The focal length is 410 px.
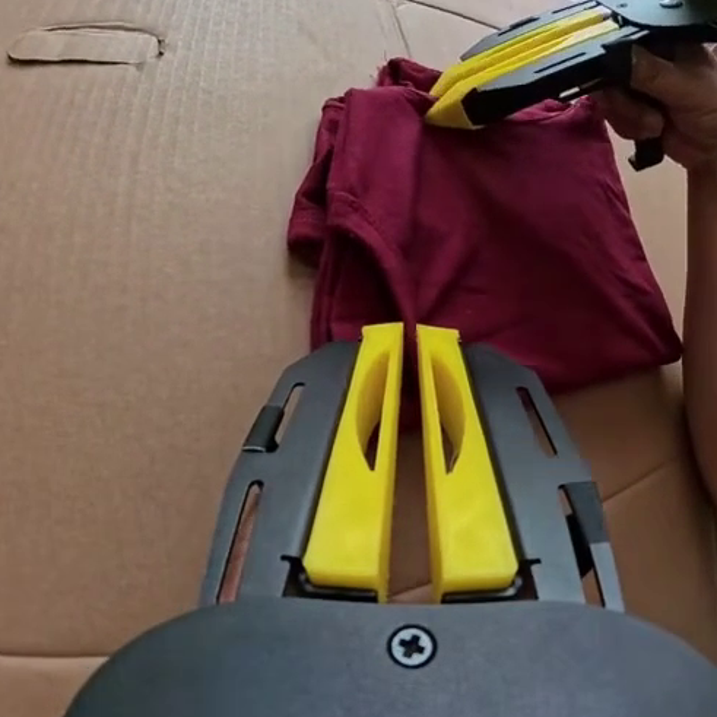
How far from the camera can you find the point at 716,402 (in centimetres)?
26.8

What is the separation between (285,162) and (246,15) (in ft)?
0.59

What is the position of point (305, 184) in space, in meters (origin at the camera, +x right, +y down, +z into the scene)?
(-0.033, -0.103, 0.232)

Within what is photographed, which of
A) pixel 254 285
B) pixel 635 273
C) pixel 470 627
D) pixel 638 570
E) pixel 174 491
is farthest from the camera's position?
pixel 635 273

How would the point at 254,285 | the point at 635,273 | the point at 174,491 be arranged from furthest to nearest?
1. the point at 635,273
2. the point at 254,285
3. the point at 174,491

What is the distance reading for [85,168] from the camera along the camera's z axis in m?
0.20

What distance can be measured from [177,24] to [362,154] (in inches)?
8.31

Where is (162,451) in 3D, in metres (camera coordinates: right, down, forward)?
(-0.093, 0.044, 0.182)

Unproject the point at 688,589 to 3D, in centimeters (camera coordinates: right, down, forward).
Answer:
(31.2, 23.4, 28.2)

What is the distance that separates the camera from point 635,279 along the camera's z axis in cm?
31.9

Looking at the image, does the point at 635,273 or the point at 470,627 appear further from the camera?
the point at 635,273

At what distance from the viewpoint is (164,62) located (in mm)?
235

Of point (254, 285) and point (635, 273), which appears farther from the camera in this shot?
point (635, 273)

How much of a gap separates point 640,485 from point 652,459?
31 mm

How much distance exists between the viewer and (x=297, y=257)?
0.23 metres

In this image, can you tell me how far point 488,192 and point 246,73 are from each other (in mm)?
202

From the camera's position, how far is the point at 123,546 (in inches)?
6.46

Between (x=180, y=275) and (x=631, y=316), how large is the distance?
33.8 centimetres

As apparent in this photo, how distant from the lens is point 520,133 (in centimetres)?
28.9

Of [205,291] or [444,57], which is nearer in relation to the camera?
[205,291]

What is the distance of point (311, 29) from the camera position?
0.969 ft

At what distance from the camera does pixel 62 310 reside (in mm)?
179

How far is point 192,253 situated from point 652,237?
1.575 ft
